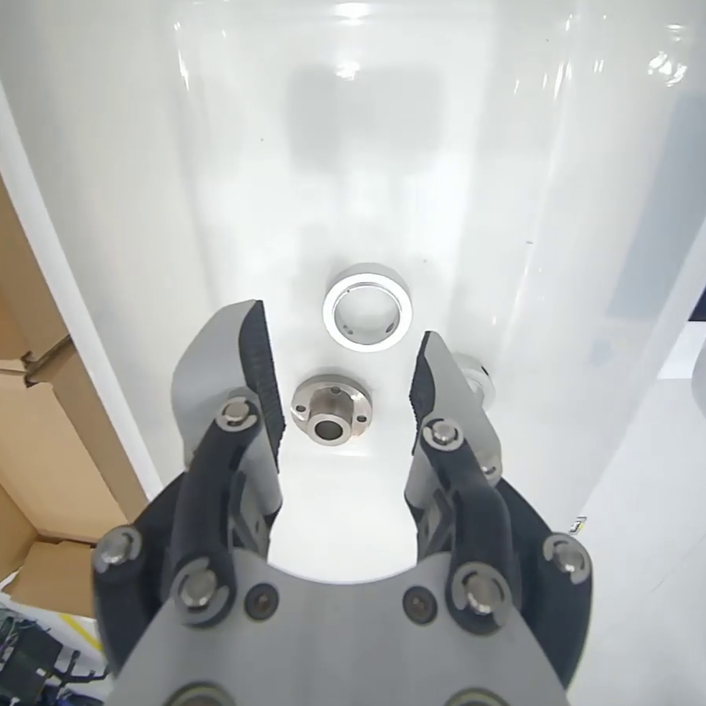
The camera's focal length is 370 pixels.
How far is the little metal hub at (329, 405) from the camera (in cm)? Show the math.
True size ~ 4.7 cm
Opposite edges: (314, 376), (348, 440)
Size in the image = sqrt((348 - 314)**2 + (440 - 376)**2) = 72 px
Distance from the camera = focal length * true size / size in the image = 370 * 4.7 / 72 = 24.2 cm
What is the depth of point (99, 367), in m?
0.23
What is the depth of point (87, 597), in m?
0.37
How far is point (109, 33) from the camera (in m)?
0.16
